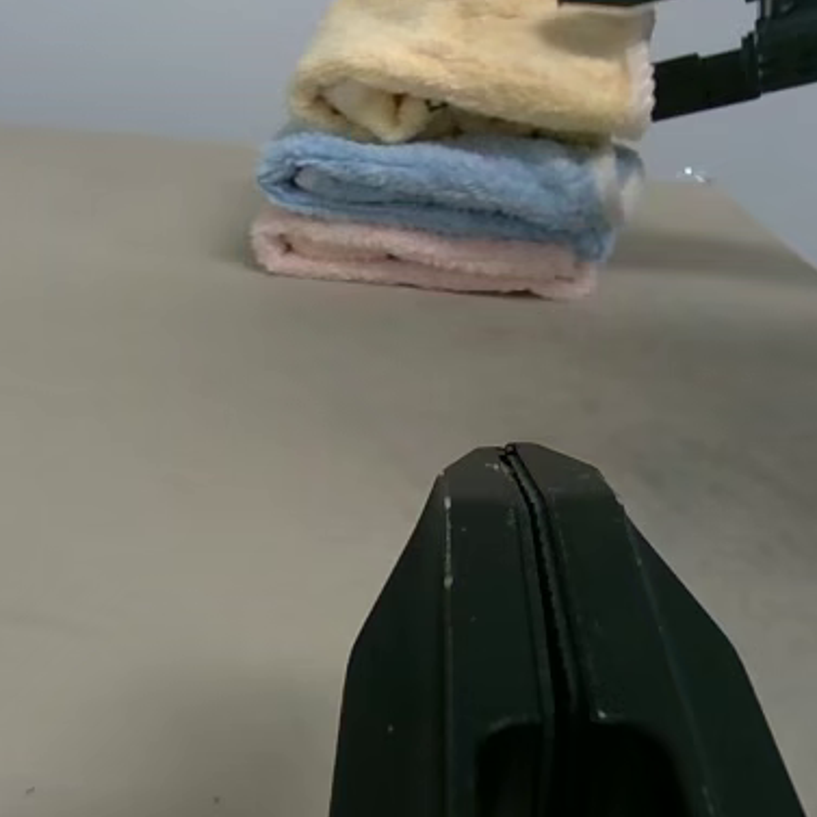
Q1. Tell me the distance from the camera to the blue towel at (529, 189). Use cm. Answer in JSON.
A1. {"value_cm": 32.7}

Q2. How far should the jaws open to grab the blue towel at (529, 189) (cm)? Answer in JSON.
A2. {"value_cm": 3.7}

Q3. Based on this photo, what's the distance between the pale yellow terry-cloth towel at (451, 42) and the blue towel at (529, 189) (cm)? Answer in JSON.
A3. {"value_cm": 6.4}

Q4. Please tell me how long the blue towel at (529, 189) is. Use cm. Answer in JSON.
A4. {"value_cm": 14.6}

